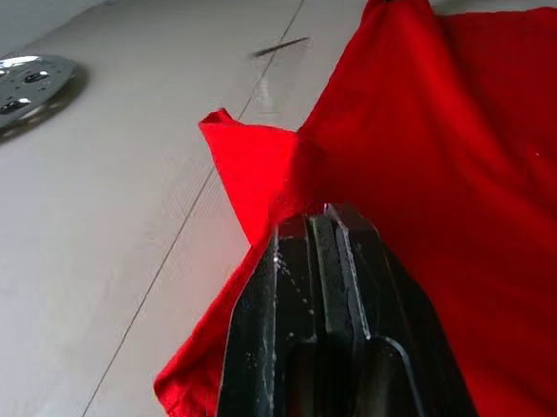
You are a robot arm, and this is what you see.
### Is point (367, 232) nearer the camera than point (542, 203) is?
Yes.

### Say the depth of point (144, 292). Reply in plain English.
Approximately 197 mm.

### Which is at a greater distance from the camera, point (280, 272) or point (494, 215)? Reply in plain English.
The farther one is point (494, 215).

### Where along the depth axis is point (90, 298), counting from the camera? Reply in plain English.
Roughly 201 mm.

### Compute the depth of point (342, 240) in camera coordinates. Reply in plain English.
Approximately 72 mm.

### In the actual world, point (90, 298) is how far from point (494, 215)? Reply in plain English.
roughly 214 mm

